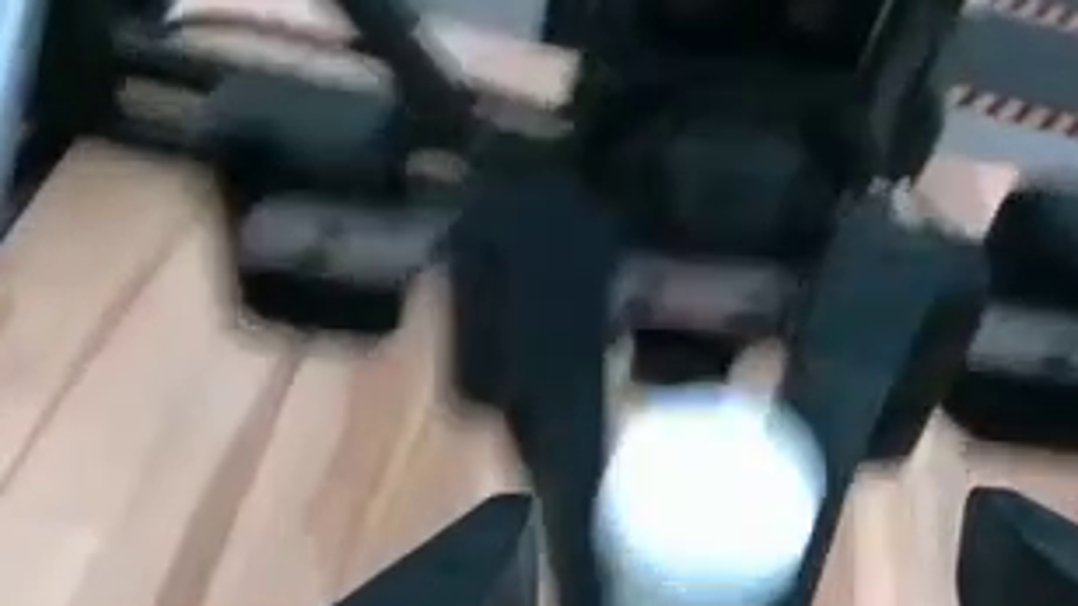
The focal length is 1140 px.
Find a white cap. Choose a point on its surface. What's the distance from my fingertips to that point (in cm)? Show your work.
Where the fingertips would meet: pixel (756, 541), depth ≈ 10.9 cm
White cap: pixel (712, 485), depth ≈ 14.2 cm
Forward = object depth - fingertip depth = 14.2 - 10.9 = 3.3 cm
Right of the fingertips ≈ -0.2 cm
Down from the fingertips ≈ -0.1 cm
Straight-line distance = √(forward² + right² + down²) = √(3.3² + (-0.2)² + (-0.1)²) = 3.3 cm
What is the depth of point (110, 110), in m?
0.550
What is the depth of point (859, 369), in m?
0.187
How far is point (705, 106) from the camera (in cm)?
20.7
